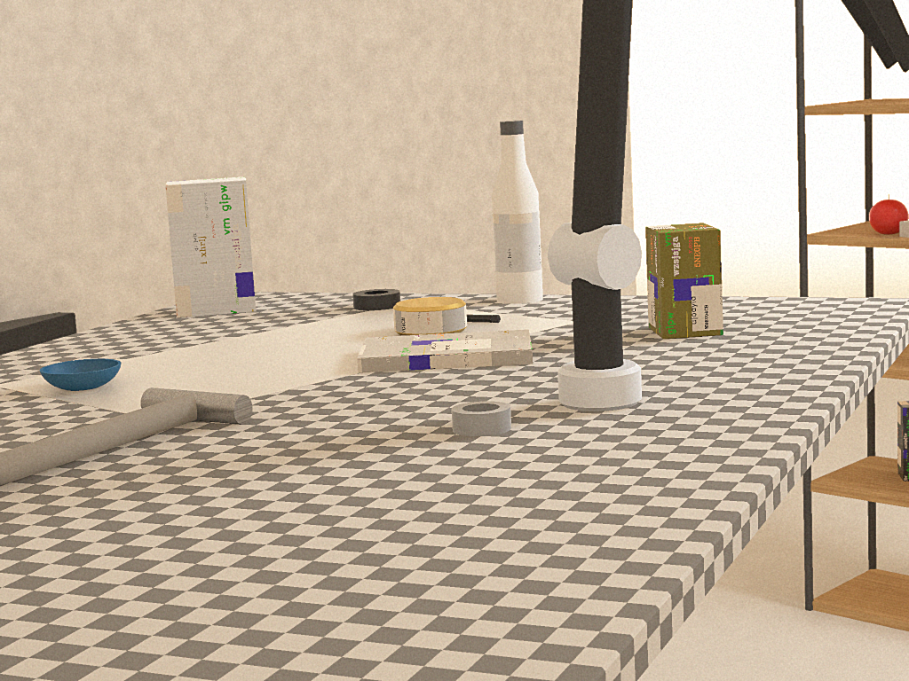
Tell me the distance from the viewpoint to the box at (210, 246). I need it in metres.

2.09 m.

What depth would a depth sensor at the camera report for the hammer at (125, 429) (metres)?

1.38 m.

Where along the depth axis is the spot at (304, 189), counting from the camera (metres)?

5.74 m.

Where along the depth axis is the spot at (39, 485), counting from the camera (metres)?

1.27 m.

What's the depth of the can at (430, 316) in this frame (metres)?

1.84 m.

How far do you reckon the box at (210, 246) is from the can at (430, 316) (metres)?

0.39 m.

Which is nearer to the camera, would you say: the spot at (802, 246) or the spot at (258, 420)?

The spot at (258, 420).

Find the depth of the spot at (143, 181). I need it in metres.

5.24 m.

